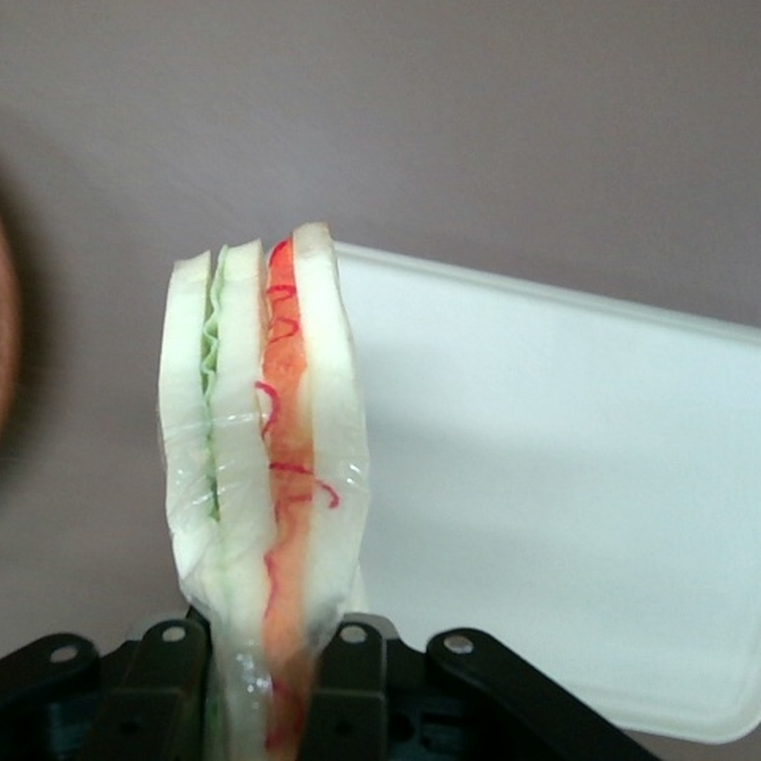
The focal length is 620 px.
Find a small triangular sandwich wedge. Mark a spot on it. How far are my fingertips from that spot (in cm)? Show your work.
Where the fingertips would meet: pixel (271, 585), depth ~ 16.3 cm
Small triangular sandwich wedge: pixel (260, 395), depth ~ 13.6 cm
Ahead = object depth - fingertip depth = 13.6 - 16.3 = -2.7 cm
Right of the fingertips ~ 0.0 cm
Down from the fingertips ~ -5.1 cm
Distance = sqrt(ahead**2 + right**2 + down**2) = sqrt((-2.7)**2 + 0.0**2 + (-5.1)**2) = 5.8 cm
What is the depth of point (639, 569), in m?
0.392
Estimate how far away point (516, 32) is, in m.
0.346
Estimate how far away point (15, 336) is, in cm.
31.6
